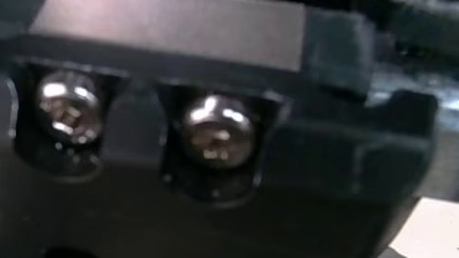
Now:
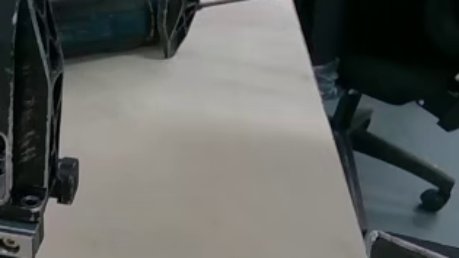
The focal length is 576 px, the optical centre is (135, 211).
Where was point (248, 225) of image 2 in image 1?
out of view
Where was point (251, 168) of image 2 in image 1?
out of view
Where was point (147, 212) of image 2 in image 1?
out of view
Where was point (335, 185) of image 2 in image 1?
out of view
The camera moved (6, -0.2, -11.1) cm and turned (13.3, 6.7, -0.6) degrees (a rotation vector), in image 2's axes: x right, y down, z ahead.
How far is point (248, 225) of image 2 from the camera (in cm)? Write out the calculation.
Match in image 1: out of view, so can't triangulate
Estimated depth ≈ 25.6 cm
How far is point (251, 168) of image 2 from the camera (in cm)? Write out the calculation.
Match in image 1: out of view, so can't triangulate
Estimated depth ≈ 29.0 cm
